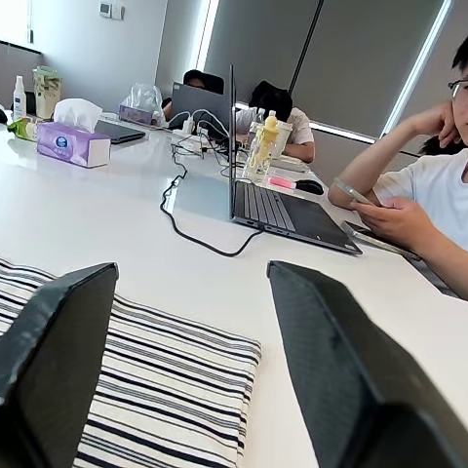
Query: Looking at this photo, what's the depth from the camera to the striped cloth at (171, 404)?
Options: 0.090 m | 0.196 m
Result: 0.196 m
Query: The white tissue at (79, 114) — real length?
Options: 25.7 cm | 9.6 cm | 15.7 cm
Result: 9.6 cm
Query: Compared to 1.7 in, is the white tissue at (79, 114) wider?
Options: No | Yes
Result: Yes
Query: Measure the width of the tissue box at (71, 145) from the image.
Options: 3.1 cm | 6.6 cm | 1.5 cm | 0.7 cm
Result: 6.6 cm
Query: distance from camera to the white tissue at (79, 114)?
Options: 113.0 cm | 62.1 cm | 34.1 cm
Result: 62.1 cm
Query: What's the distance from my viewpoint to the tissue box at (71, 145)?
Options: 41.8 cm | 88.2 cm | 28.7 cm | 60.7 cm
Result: 60.7 cm
